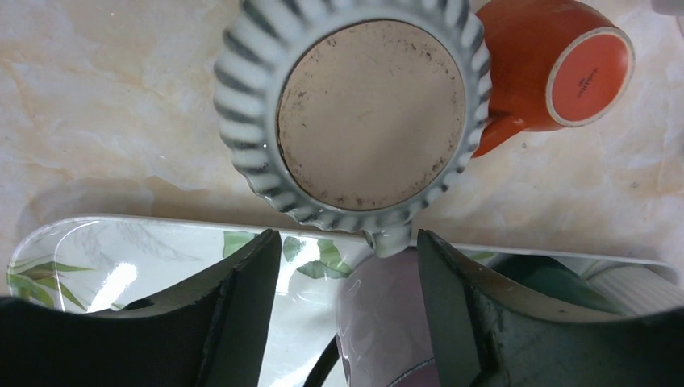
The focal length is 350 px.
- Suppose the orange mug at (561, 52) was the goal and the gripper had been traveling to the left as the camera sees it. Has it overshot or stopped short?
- Overshot
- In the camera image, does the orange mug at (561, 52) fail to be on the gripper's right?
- No
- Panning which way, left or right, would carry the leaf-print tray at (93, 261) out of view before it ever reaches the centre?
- Right
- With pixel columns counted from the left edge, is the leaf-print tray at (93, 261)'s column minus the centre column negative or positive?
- Negative
